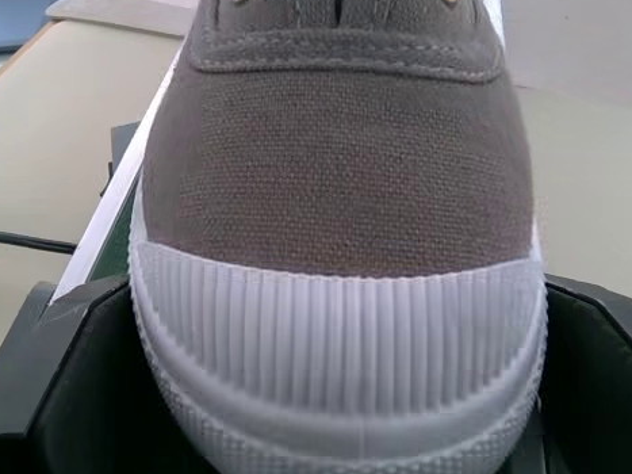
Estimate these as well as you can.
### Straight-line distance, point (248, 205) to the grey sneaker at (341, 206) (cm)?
1.2 centimeters.

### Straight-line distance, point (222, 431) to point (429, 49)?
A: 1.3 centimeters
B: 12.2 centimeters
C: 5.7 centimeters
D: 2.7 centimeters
C: 5.7 centimeters

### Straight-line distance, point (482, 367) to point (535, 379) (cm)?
1.4 centimeters.

